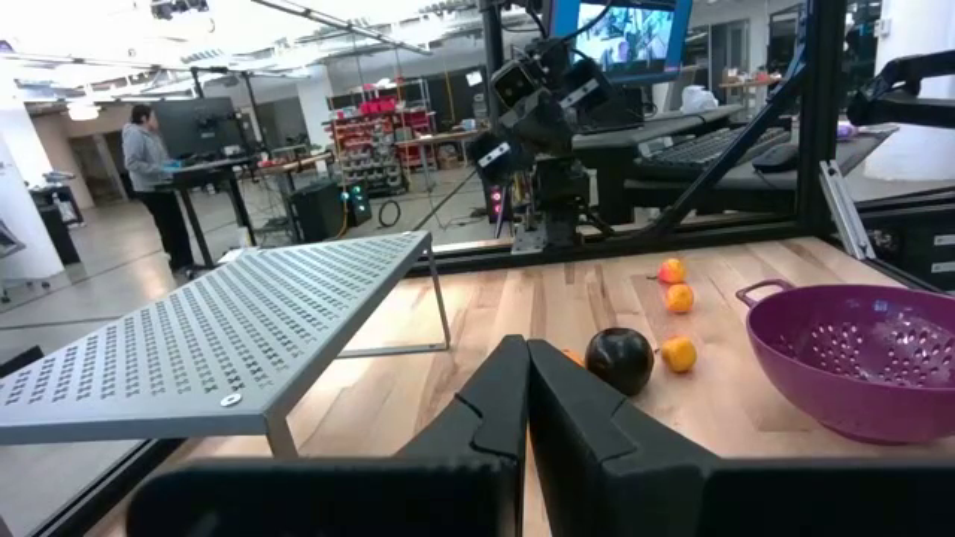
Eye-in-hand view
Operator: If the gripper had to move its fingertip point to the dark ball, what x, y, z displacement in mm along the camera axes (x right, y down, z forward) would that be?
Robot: 104, 52, 292
